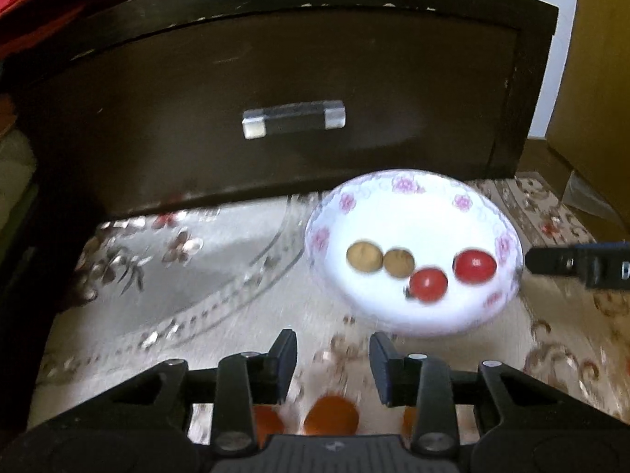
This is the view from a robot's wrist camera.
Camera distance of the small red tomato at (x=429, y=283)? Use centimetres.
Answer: About 24.2 cm
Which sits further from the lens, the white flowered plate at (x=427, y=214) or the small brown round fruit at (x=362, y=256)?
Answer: The white flowered plate
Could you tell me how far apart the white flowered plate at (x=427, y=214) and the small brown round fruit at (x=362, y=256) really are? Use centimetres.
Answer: About 9.5 cm
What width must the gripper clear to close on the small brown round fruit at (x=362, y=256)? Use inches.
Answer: About 1.1 in
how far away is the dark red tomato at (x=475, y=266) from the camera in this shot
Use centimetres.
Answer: About 24.9 cm
